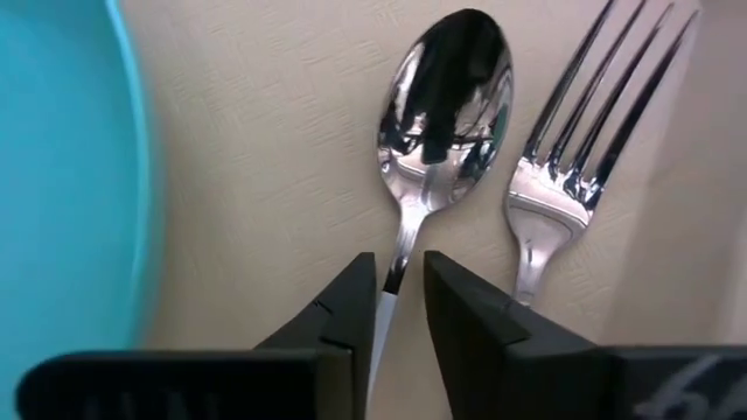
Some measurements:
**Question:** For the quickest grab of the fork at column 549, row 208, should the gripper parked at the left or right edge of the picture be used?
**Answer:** right

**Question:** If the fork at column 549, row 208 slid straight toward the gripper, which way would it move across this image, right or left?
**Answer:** left

